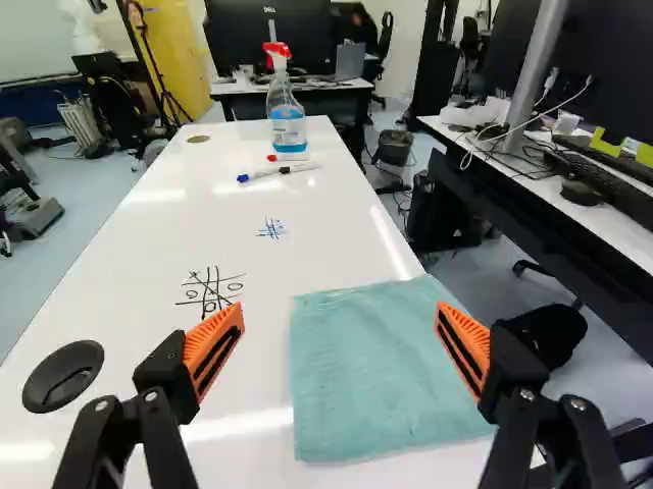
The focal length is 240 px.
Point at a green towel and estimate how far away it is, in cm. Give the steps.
Location: (378, 372)
Endpoints: (367, 285), (394, 451)
Apparent size = √((394 - 367)² + (451 - 285)²) = 168 px
True size ≈ 19.5 cm
Distance from the camera = focal length · true size / apparent size = 240 · 19.5 / 168 = 27.9 cm
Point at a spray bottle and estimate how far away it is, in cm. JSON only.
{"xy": [288, 127], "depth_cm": 72.6}
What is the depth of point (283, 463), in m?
0.23
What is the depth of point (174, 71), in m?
2.87
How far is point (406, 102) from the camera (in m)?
3.88
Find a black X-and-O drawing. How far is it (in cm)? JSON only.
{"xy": [210, 291], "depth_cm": 37.9}
